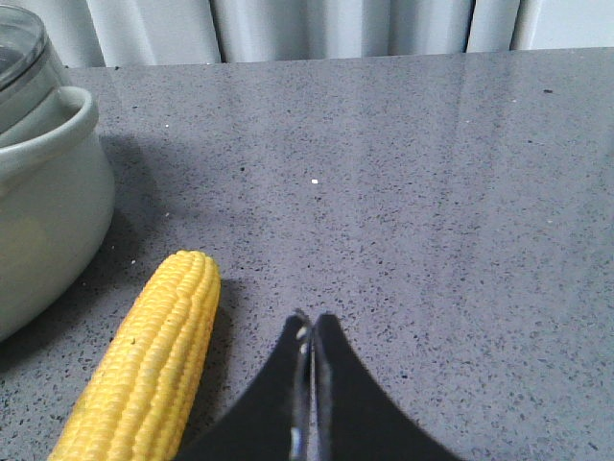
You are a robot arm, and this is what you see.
(1) Which is closest to the camera between the point at 592,84 and the point at 54,307?
Solution: The point at 54,307.
(2) Let me know the depth of the point at 530,213. Use centimeters.
Solution: 34.5 cm.
(3) What's the range from the camera to the point at 233,358? Use centimeters.
Solution: 26.6 cm.
(4) camera to the point at 332,180 distance pls
Use centimeters.
Solution: 39.1 cm.
(5) Does the point at 429,376 lie beyond 10 cm of the camera?
Solution: Yes.
(6) What distance is the point at 170,175 from the camera at? Use centimeters.
Solution: 41.1 cm.
(7) how far apart the point at 170,175 and the point at 592,84
Use centimeters.
Solution: 43.3 cm.
